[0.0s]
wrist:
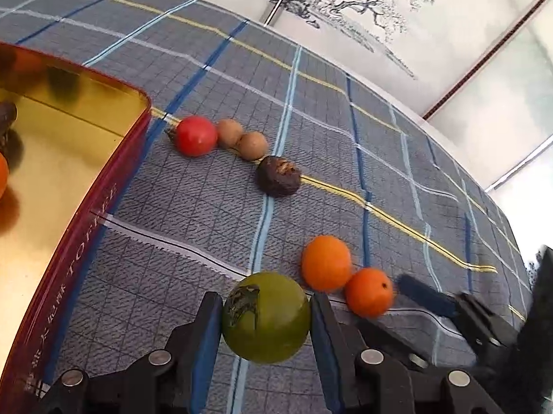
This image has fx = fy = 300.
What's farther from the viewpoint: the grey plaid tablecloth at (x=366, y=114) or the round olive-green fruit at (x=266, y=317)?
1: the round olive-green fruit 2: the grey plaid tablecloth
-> 2: the grey plaid tablecloth
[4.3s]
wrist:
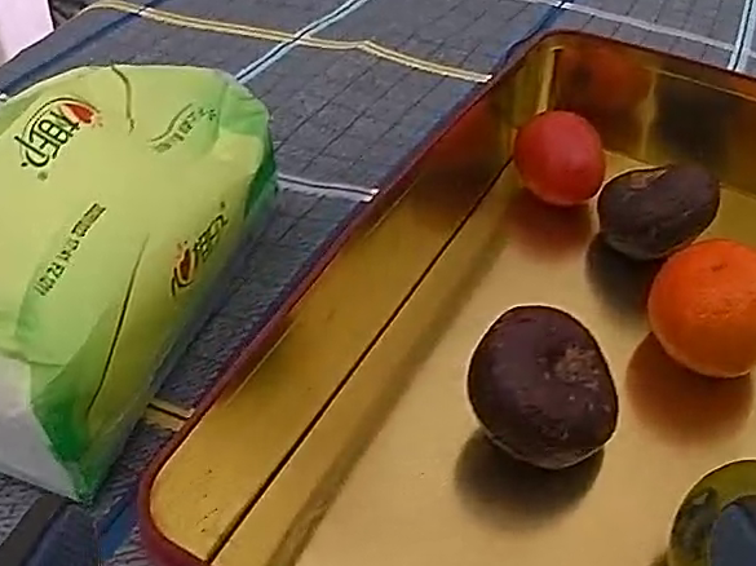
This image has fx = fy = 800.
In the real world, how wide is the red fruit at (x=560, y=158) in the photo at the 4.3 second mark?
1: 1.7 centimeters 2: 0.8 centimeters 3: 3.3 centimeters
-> 3: 3.3 centimeters
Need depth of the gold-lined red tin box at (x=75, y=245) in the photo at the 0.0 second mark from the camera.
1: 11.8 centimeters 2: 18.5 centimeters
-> 1: 11.8 centimeters
